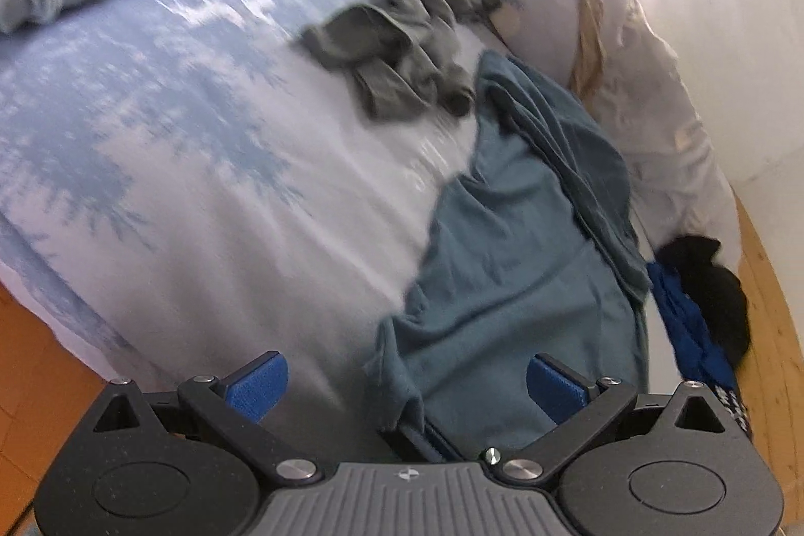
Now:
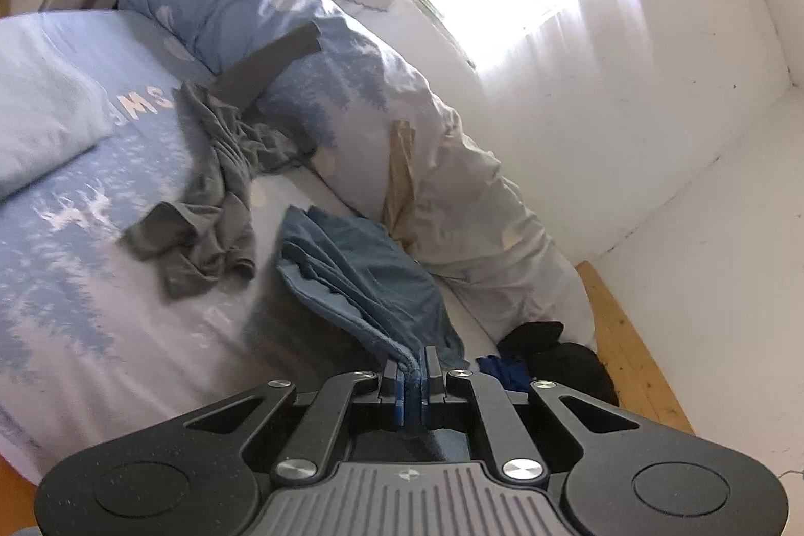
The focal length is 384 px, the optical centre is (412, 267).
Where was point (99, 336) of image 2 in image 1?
[264, 157]
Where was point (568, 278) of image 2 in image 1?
[725, 196]
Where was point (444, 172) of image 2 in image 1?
[630, 53]
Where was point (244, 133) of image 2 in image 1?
out of view
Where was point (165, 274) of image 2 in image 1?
[365, 87]
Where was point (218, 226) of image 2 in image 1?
[429, 44]
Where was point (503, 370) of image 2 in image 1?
[665, 281]
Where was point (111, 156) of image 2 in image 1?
out of view
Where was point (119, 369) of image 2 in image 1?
[298, 208]
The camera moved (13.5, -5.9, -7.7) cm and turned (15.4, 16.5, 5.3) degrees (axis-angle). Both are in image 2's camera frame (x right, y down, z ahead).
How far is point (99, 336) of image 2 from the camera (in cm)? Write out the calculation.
In image 1: (264, 157)
Lens distortion: too large to triangulate
Depth by eye ≈ 23.8 cm
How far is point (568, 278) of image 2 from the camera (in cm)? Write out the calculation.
In image 1: (725, 196)
Lens distortion: too large to triangulate
Depth by eye ≈ 119.3 cm
